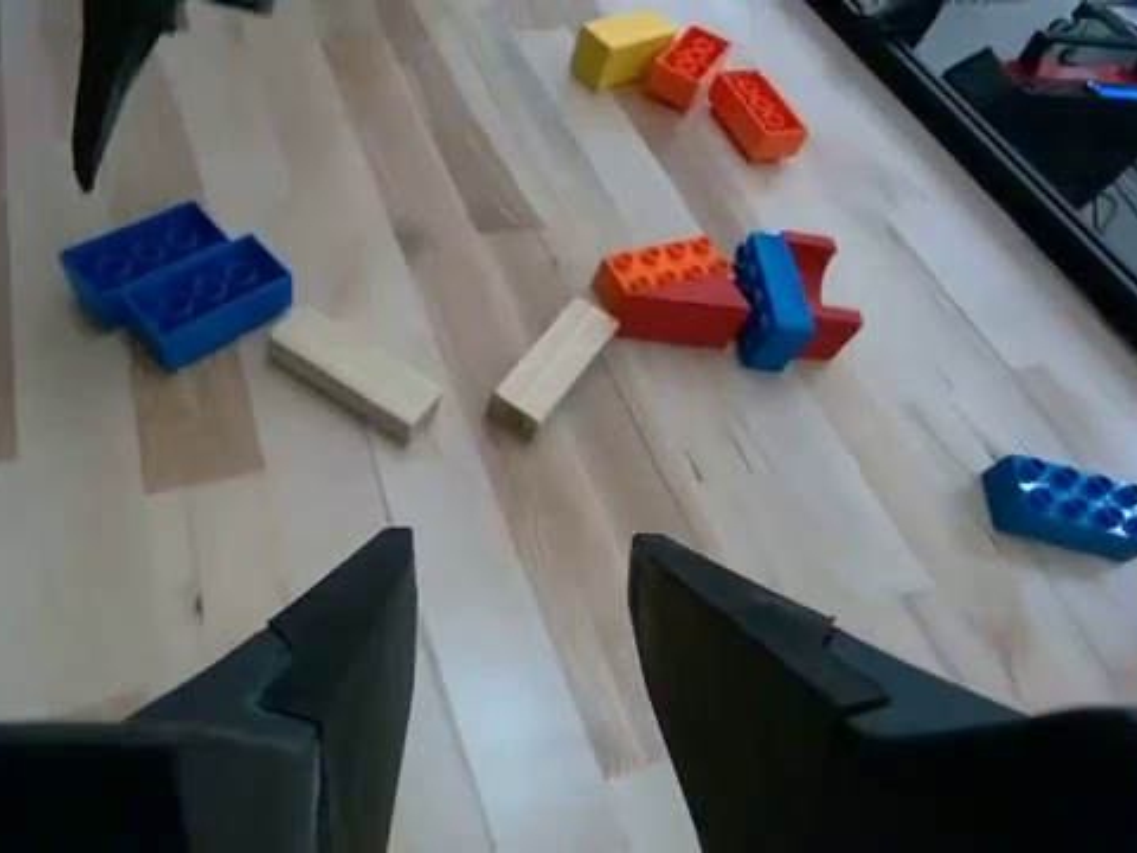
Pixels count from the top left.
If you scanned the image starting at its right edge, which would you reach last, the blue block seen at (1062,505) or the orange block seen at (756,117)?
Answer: the orange block
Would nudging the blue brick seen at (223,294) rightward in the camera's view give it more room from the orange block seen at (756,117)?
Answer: no
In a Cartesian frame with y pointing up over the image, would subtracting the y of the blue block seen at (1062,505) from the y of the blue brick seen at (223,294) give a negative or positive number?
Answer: positive
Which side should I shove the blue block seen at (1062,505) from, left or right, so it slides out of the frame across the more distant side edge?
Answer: right
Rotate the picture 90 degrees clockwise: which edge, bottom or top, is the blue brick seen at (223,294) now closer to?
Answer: top
